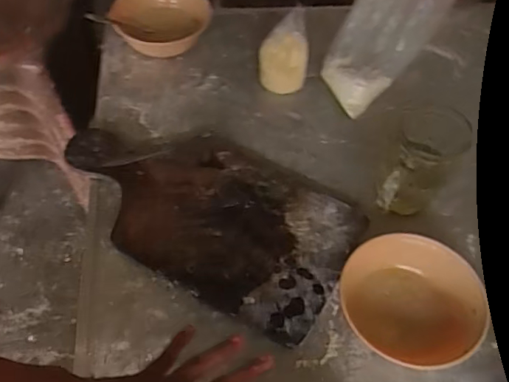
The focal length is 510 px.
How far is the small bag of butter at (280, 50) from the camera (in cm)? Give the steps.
Edges: (294, 7), (293, 93)
Physical size: about 11.9 cm
Size in pixels = sqrt((294 - 293)^2 + (93 - 7)^2) = 86 px
Distance from the camera = focal length * physical size / size in pixels = 510 * 11.9 / 86 = 70.6 cm
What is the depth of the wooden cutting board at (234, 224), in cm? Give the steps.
Edges: (70, 140), (336, 284)
Physical size: about 37.1 cm
Size in pixels = sqrt((336 - 70)^2 + (284 - 140)^2) = 302 px
Distance from the camera = focal length * physical size / size in pixels = 510 * 37.1 / 302 = 62.7 cm
